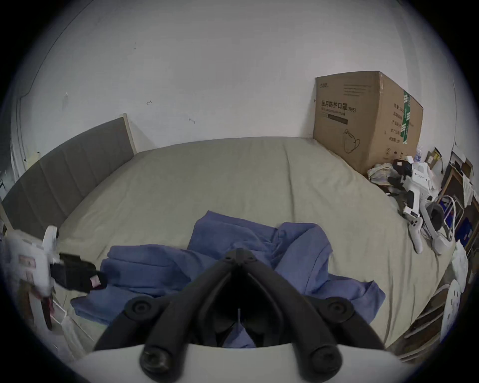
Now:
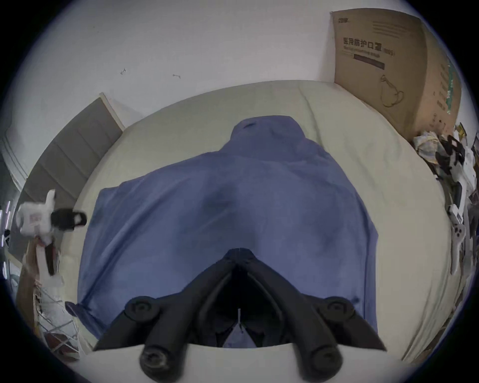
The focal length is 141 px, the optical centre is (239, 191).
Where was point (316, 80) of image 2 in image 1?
[298, 136]
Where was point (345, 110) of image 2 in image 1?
[313, 159]
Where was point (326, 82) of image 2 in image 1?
[306, 137]
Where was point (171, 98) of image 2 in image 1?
[183, 137]
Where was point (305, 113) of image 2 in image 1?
[283, 162]
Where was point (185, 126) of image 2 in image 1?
[199, 162]
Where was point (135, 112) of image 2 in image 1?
[149, 140]
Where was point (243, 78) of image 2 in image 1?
[242, 132]
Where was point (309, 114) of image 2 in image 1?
[286, 162]
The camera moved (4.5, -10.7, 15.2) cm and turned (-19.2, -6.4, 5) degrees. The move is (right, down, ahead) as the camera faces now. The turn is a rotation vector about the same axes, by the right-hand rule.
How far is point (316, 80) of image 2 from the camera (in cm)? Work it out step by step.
Same point in image 1: (298, 136)
Lens distortion: too large to triangulate
Depth ≈ 56.9 cm
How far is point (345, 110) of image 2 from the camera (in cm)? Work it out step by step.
Same point in image 1: (313, 159)
Lens distortion: too large to triangulate
Depth ≈ 32.4 cm
